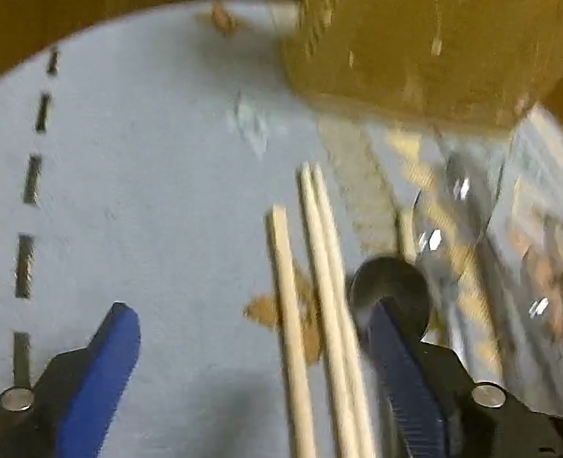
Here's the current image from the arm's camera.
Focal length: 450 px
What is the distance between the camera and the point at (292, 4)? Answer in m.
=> 0.326 m
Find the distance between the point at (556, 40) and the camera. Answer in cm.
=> 22.9 cm
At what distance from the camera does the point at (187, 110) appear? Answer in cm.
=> 21.7 cm
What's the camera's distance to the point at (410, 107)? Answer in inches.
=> 10.4 in
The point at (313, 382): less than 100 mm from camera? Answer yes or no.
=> no
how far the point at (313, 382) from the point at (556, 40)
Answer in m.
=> 0.248 m
